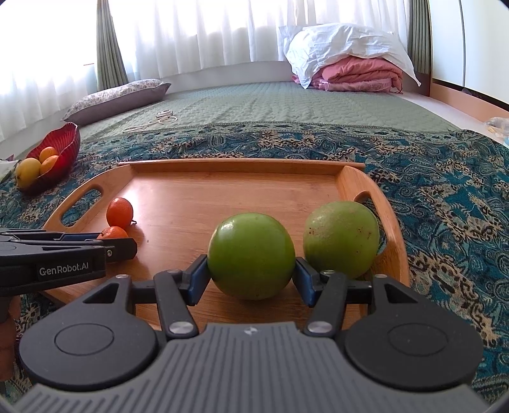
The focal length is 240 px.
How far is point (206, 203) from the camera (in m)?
0.265
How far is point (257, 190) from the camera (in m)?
0.283
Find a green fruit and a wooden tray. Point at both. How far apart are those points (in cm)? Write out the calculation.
Green fruit: at (251, 255), depth ≈ 11.2 cm
Wooden tray: at (229, 178), depth ≈ 31.0 cm
Gap in the image plane ≈ 6.4 cm
Depth gap = 31.0 − 11.2 = 19.8 cm
Straight-line distance = √(gap in the image plane² + depth gap²) = √(6.4² + 19.8²) = 20.8 cm
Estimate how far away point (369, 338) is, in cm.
4.8
